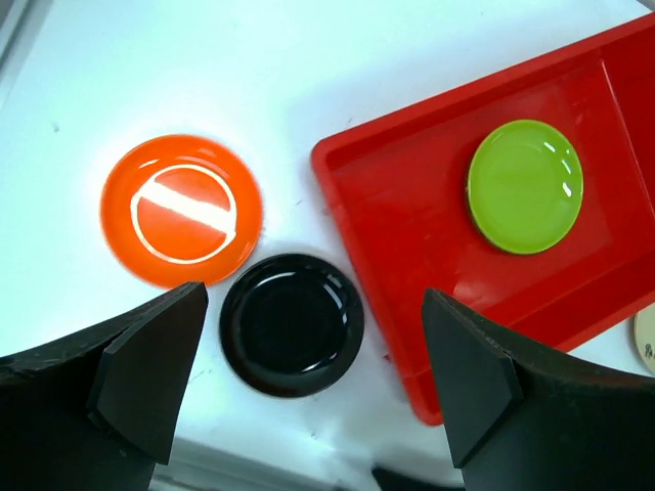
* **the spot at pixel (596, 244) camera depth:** 50.3 centimeters
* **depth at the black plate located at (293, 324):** 42.1 centimeters
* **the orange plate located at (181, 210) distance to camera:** 40.0 centimeters
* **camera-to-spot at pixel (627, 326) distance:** 52.0 centimeters
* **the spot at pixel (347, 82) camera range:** 43.6 centimeters
